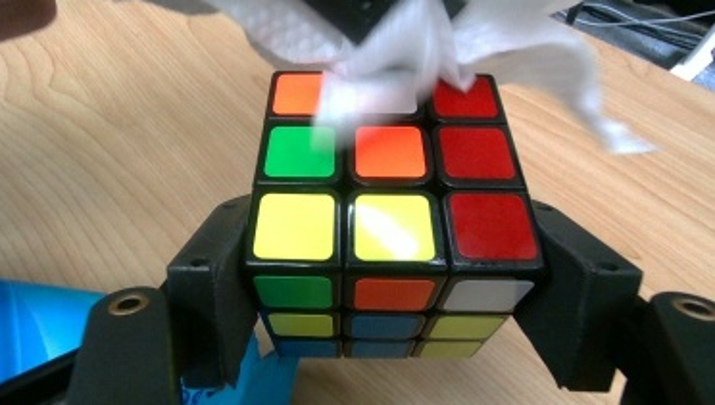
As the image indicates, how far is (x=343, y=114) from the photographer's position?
78 millimetres

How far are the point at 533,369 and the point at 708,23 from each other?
198.3 centimetres

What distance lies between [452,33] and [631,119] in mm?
252

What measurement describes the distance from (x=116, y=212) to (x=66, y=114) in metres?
0.09

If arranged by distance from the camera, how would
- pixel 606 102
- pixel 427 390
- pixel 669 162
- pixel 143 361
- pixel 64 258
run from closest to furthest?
pixel 143 361 → pixel 427 390 → pixel 64 258 → pixel 669 162 → pixel 606 102

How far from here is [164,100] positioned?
25.6 centimetres

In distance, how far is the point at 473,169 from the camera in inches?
3.06

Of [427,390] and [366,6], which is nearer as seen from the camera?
[366,6]

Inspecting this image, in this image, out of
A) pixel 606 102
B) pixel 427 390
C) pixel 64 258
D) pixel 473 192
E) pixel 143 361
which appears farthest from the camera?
pixel 606 102

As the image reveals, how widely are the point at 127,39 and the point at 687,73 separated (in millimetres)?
1704

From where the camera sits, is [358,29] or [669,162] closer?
[358,29]

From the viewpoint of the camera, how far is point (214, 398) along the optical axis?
94 millimetres

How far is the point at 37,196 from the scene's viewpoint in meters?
0.20

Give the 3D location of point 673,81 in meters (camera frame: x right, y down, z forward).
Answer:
(0.233, -0.090, 0.318)

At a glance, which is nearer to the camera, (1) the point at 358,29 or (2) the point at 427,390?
(1) the point at 358,29

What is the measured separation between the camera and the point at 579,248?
0.225 feet

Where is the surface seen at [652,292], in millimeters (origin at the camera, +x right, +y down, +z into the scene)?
(138, 42, 200)

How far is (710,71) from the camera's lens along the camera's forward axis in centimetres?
146.2

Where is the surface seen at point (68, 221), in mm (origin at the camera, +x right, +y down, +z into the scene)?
(-140, 9, 195)

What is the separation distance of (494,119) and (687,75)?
174.3cm

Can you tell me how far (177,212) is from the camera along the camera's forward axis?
20.5 cm

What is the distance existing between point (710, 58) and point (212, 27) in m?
1.71

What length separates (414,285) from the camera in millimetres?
69
